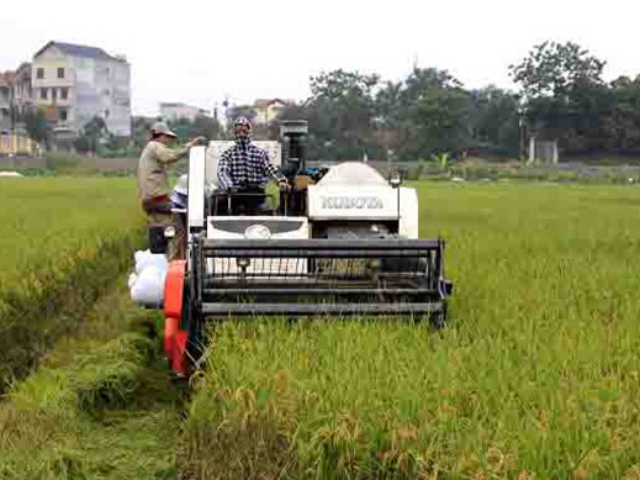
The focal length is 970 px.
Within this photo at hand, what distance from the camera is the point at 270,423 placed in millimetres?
4190

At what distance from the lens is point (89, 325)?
868 cm

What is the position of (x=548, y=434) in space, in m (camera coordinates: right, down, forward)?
(0.83, 0.71, 3.54)

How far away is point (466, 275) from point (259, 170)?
1.94 metres

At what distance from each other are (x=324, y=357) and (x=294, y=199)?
11.7 feet

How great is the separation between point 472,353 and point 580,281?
11.1 ft

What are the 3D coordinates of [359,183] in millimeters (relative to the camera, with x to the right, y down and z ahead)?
(313, -451, 7710)

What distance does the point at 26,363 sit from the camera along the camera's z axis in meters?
7.17

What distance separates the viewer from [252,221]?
7261 mm

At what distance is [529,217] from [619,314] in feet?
41.7

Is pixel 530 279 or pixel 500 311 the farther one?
pixel 530 279

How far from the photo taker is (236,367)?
4676mm

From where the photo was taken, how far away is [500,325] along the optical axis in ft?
19.1

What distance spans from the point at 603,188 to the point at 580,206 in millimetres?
22824

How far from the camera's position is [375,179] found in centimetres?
777

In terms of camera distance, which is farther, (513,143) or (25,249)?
(513,143)

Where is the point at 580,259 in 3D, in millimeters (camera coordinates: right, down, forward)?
(2672, 203, 9987)

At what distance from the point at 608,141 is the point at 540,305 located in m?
69.7

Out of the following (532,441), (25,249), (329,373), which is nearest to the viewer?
(532,441)

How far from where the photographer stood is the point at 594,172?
62.2 meters

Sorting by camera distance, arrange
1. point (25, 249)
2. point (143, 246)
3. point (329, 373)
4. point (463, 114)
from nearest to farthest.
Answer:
1. point (329, 373)
2. point (25, 249)
3. point (143, 246)
4. point (463, 114)

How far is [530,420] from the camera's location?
12.3ft

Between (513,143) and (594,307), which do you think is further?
(513,143)
